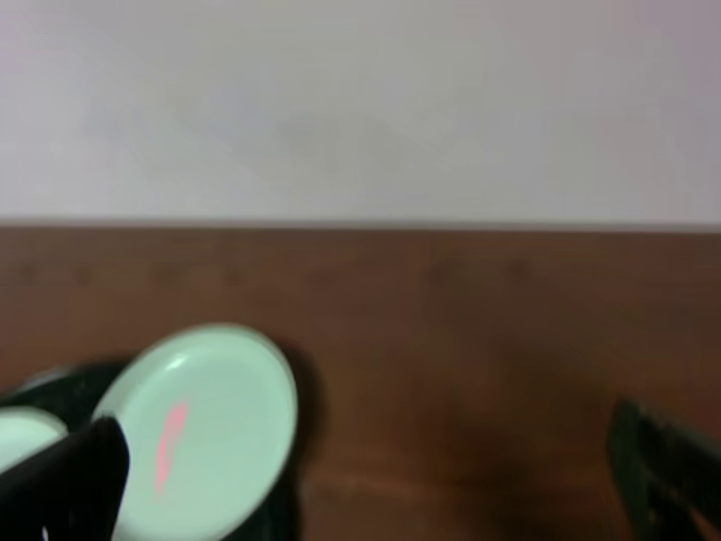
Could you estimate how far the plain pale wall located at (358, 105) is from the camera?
53.4 centimeters.

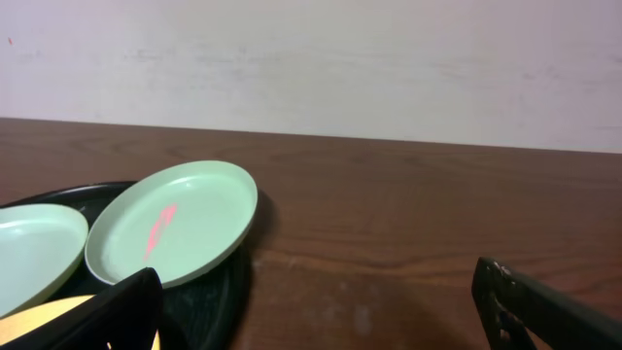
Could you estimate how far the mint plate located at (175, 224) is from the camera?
36.5 centimeters.

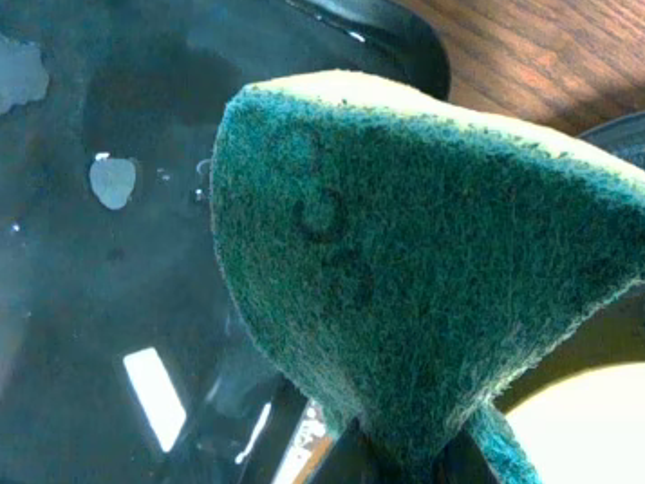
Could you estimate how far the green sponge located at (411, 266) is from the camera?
7.9 centimeters.

